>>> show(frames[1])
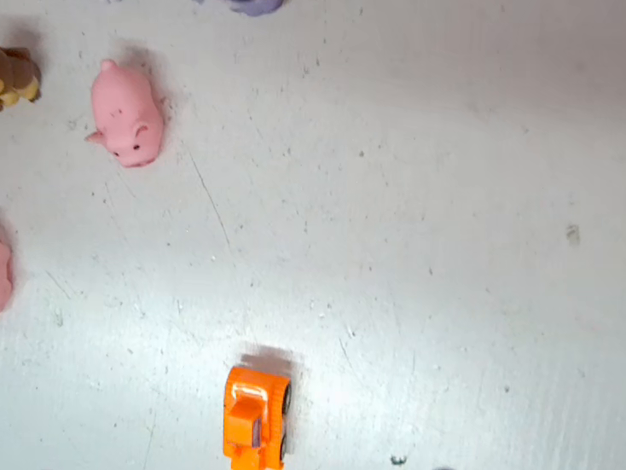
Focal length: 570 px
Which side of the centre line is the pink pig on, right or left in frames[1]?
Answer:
Left.
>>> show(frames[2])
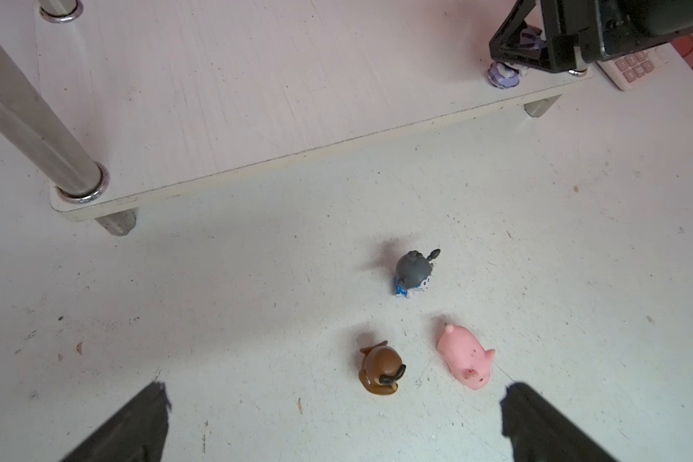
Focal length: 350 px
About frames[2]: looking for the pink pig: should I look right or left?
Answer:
Right.
